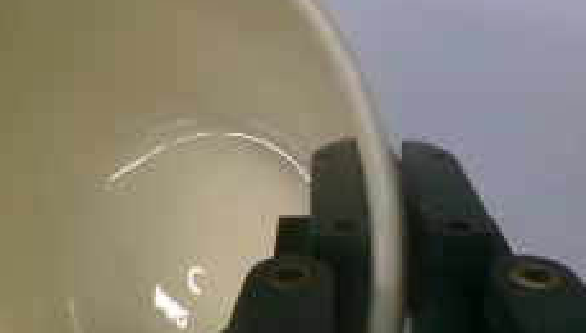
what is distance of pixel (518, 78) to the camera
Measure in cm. It's roughly 22.6 cm from the lens.
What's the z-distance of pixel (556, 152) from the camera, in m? 0.206 m.
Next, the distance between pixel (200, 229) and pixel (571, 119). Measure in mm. Approximately 154 mm.
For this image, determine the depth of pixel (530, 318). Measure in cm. Approximately 6.1 cm.
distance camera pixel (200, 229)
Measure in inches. Maybe 5.3 in.
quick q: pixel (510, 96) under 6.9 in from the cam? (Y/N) N
